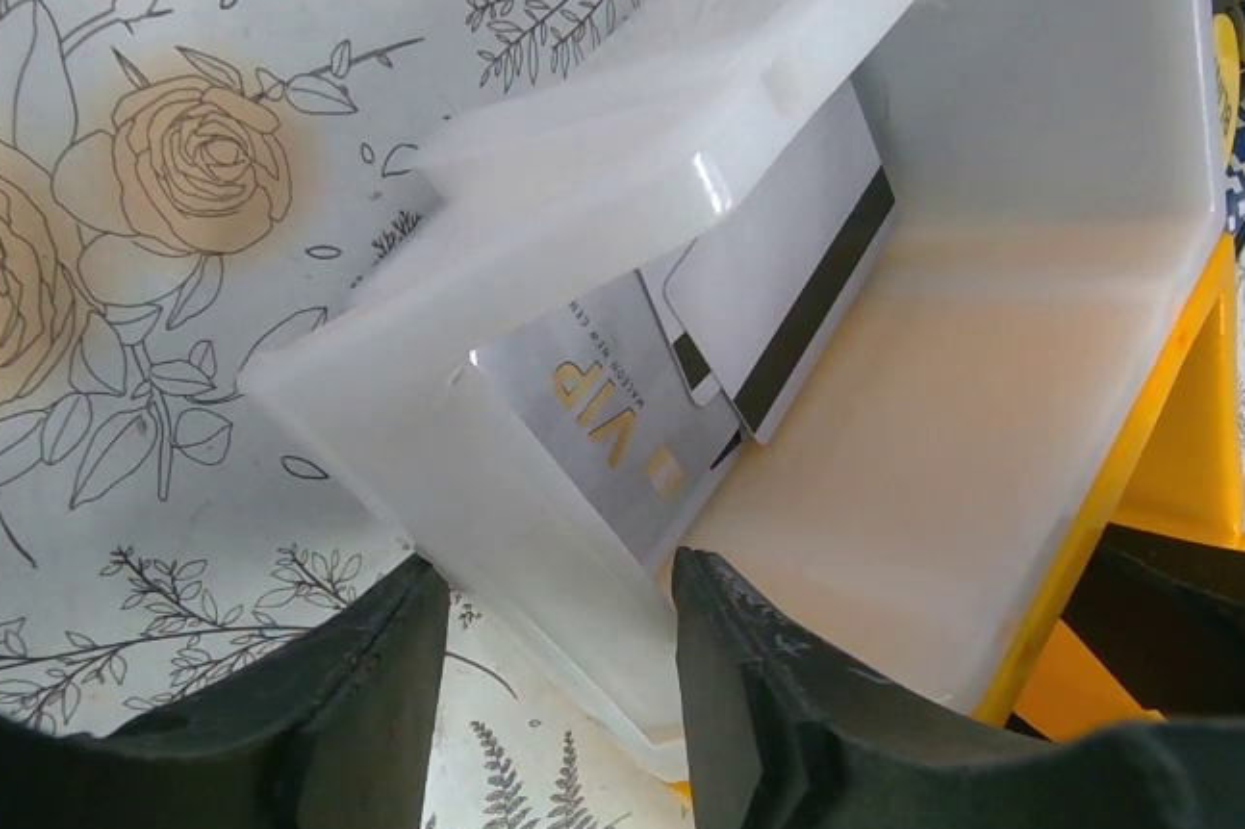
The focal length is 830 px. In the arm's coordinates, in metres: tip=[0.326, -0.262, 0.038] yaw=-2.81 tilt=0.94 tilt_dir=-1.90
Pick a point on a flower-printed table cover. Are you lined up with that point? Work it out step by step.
Flower-printed table cover: at (93, 187)
Going straight down, the gripper lands at: (563, 570)
Error right in the image ≈ -0.065 m
Error up in the image ≈ 0.064 m
Image right, in the arm's axes = (cos(yaw), sin(yaw)) = (cos(-2.81), sin(-2.81)) = (-0.946, -0.326)
Image up, in the arm's axes = (-sin(yaw), cos(yaw)) = (0.326, -0.946)
Move = error right × image right + error up × image up = -0.065 × (-0.946, -0.326) + 0.064 × (0.326, -0.946) = (0.082, -0.039) m
New position = tip + move = (0.326, -0.262) + (0.082, -0.039) = (0.408, -0.301) m
Length of the move = √(0.082² + (-0.039)²) = 0.091 m
Lined up (within 0.02 m)? 0.091 ≥ 0.02, so no
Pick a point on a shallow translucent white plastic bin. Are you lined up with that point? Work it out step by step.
Shallow translucent white plastic bin: at (891, 516)
Going straight down, the gripper lands at: (563, 570)
Error right in the image ≈ 0.074 m
Error up in the image ≈ 0.002 m
Image right, in the arm's axes = (cos(yaw), sin(yaw)) = (cos(-2.81), sin(-2.81)) = (-0.946, -0.326)
Image up, in the arm's axes = (-sin(yaw), cos(yaw)) = (0.326, -0.946)
Move = error right × image right + error up × image up = 0.074 × (-0.946, -0.326) + 0.002 × (0.326, -0.946) = (-0.069, -0.026) m
New position = tip + move = (0.326, -0.262) + (-0.069, -0.026) = (0.257, -0.288) m
Length of the move = √((-0.069)² + (-0.026)²) = 0.074 m
Lined up (within 0.02 m)? 0.074 ≥ 0.02, so no
